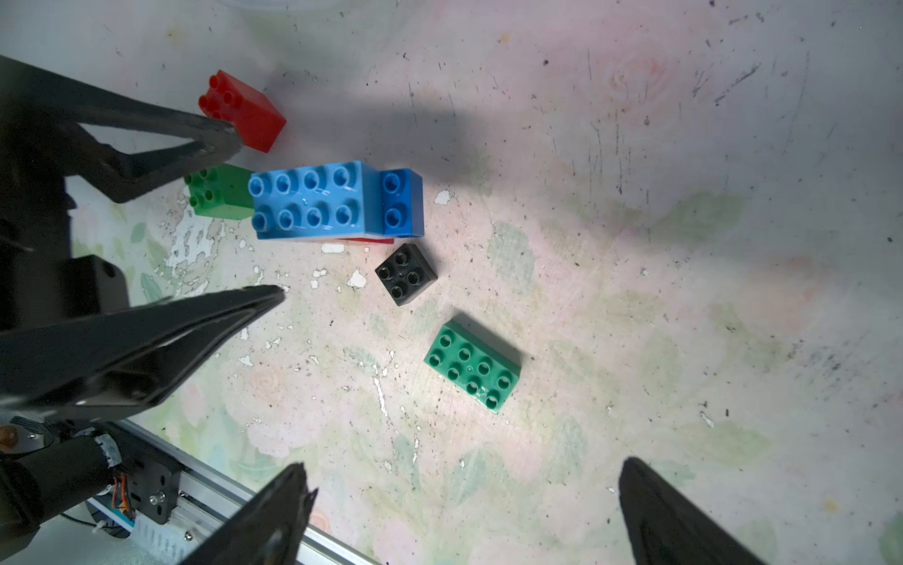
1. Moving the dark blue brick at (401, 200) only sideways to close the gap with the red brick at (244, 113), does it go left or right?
Left.
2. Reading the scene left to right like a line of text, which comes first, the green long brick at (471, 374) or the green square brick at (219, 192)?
The green square brick.
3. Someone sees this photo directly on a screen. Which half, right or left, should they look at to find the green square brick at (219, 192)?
Left.
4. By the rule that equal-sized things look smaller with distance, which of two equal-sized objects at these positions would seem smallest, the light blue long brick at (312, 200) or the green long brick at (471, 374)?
The green long brick.
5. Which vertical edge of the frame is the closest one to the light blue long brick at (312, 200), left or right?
Left.
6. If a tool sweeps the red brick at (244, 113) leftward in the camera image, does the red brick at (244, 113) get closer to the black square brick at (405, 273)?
No.
